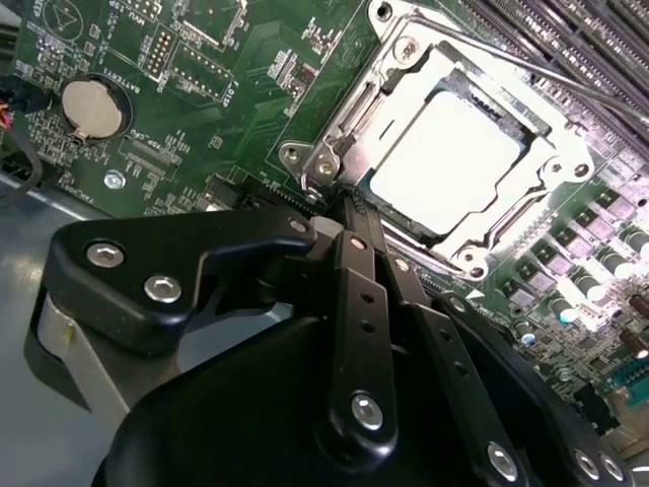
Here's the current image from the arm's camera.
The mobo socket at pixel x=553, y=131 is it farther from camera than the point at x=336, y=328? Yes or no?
yes
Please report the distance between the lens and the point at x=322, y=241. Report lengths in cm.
approximately 12.2 centimeters
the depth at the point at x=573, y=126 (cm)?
approximately 14.2 centimeters
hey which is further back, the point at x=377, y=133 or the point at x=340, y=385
the point at x=377, y=133
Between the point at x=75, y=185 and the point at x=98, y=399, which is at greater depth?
the point at x=75, y=185
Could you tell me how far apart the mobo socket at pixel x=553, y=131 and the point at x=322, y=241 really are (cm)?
approximately 9.4 centimeters
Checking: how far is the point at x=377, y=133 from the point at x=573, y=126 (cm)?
approximately 7.0 centimeters
